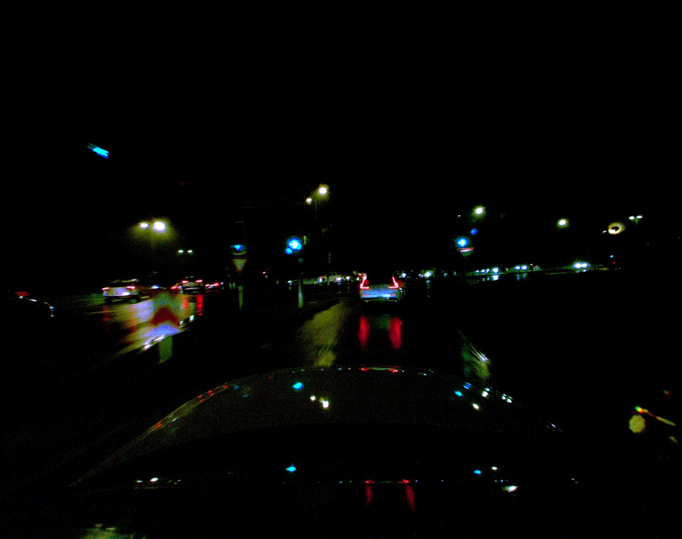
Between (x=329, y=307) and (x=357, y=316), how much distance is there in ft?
8.14

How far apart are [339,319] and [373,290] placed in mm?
2576

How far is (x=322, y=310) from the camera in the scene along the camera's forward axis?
32.3 ft

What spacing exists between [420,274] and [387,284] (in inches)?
1109

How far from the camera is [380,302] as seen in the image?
1011cm

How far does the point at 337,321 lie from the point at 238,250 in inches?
1067

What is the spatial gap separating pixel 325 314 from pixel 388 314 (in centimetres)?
220

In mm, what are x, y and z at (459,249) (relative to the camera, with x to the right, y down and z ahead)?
(5432, -868, 12177)

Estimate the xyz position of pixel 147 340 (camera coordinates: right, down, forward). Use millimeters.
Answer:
(-4848, 1743, 6244)

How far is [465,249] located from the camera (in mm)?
12090

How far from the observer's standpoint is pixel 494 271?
45349mm

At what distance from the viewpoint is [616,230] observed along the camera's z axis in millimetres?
20446

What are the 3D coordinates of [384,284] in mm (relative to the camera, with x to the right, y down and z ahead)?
(1510, 647, 10052)

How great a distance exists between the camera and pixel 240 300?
49.0ft

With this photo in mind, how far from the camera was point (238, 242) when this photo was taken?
3124 cm

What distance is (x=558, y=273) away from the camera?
72.6ft

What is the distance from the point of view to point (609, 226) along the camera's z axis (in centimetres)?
2093
